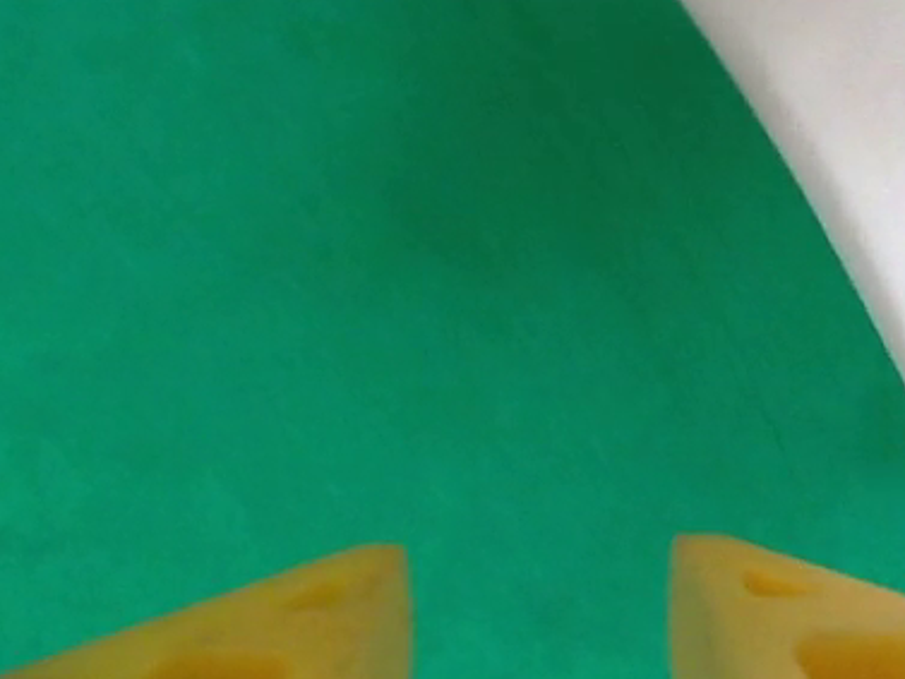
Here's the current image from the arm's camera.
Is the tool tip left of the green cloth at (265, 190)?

no

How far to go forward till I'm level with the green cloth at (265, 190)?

8.7 centimeters

